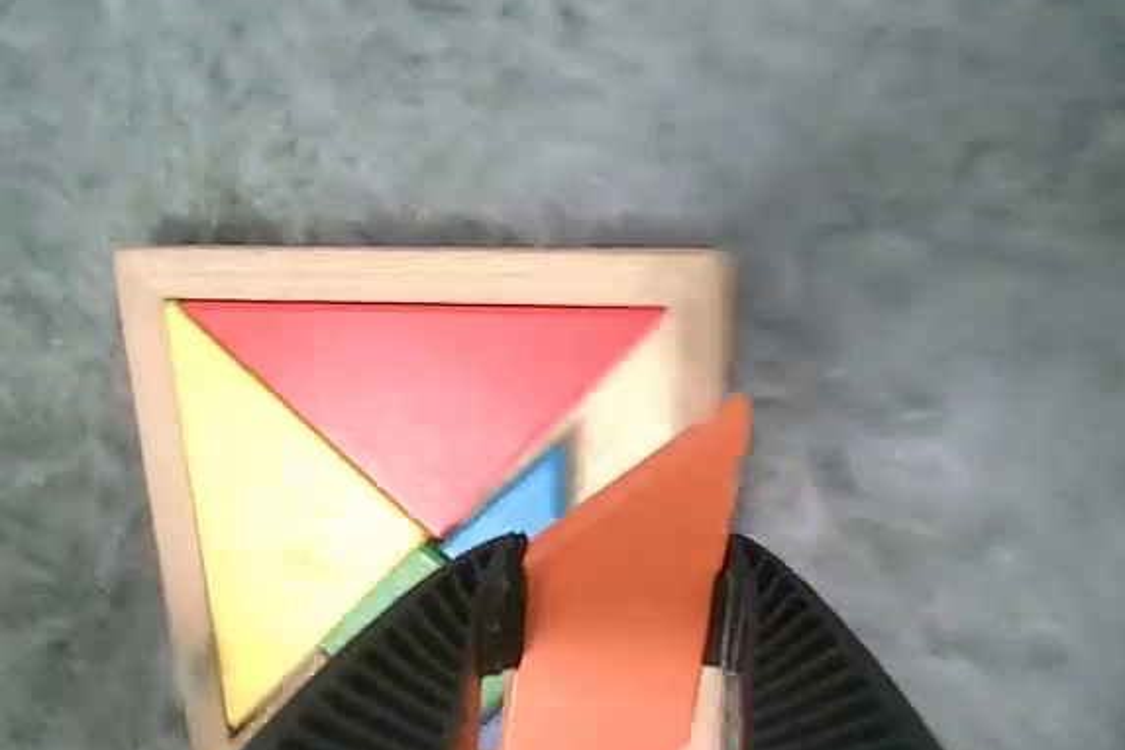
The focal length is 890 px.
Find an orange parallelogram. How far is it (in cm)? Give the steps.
Position in the image: (619, 629)
Edge pixels: (525, 616), (705, 647)
Size in the image = √((705 − 525)² + (647 − 616)²) = 183 px
True size ≈ 2.6 cm
Distance = focal length × true size ÷ size in the image = 890 × 2.6 ÷ 183 = 12.6 cm
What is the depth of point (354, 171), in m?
0.182
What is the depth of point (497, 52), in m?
0.173
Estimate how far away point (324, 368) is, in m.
0.182
